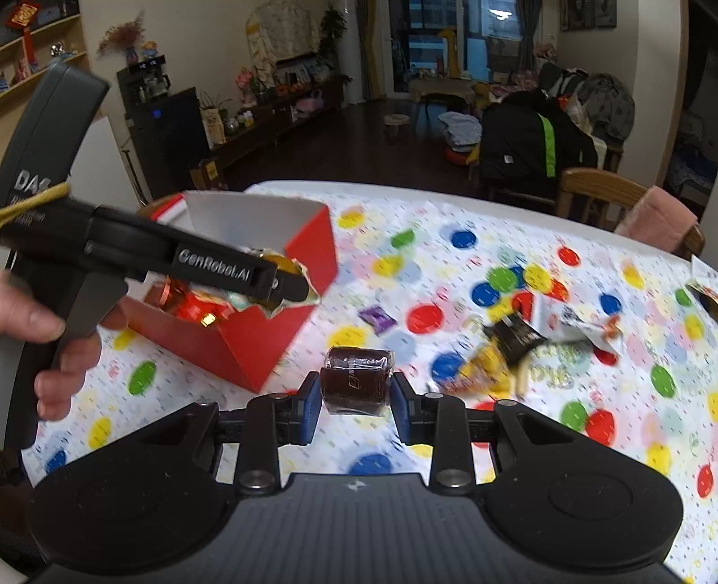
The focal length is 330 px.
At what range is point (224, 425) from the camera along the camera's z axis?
0.085m

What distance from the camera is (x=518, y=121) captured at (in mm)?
1454

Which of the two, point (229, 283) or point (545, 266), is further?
point (545, 266)

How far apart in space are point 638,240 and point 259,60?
342.1 cm

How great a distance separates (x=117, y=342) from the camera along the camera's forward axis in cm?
39.8

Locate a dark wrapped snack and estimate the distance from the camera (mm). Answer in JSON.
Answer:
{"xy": [357, 380], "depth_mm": 131}

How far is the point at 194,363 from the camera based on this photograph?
0.355 meters

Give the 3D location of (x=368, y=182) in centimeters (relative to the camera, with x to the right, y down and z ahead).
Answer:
(9.4, -82.1, 225.2)

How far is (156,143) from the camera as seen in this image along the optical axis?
5.794 ft

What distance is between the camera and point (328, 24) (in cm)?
320.8

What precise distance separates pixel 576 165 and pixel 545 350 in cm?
160.4

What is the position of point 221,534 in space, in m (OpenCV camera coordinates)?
(-0.021, 0.036, 0.040)

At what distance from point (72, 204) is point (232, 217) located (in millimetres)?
397

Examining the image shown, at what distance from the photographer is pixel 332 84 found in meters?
3.576

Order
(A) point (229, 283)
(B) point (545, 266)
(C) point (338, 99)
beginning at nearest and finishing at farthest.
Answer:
(A) point (229, 283)
(B) point (545, 266)
(C) point (338, 99)

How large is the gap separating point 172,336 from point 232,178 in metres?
2.610

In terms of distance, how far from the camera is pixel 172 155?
188.7 centimetres

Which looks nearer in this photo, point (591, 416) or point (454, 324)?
point (591, 416)
